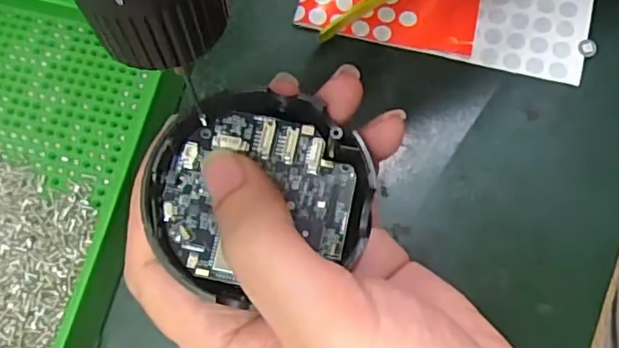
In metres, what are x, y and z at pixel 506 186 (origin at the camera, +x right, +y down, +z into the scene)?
(0.081, 0.005, 0.243)

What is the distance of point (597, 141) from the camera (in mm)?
250

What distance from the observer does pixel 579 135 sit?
9.87 inches

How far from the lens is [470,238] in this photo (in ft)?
0.78

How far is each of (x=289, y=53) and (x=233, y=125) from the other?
7.4cm

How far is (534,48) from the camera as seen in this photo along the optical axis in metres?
0.26

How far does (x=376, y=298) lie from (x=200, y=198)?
0.07m

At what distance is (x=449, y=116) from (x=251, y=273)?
0.13m

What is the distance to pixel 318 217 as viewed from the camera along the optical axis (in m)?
0.19

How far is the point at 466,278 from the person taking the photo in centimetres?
23.3

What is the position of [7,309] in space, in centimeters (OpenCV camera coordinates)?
(-10.5, 4.7, 20.5)

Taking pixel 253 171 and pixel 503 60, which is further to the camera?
pixel 503 60

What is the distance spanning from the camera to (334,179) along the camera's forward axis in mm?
195

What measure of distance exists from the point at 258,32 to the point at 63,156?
0.325 feet

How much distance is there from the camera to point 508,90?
0.26 metres

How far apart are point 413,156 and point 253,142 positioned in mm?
79

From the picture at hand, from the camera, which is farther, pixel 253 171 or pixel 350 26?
pixel 350 26

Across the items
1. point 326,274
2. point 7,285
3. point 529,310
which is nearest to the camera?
point 326,274

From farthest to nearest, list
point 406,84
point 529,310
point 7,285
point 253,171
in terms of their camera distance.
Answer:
point 406,84
point 529,310
point 7,285
point 253,171

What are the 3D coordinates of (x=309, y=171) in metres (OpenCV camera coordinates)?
(0.000, -0.001, 0.196)

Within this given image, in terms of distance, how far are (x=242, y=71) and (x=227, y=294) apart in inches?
4.51

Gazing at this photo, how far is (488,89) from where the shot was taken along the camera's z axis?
0.26 meters

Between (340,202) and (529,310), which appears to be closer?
(340,202)
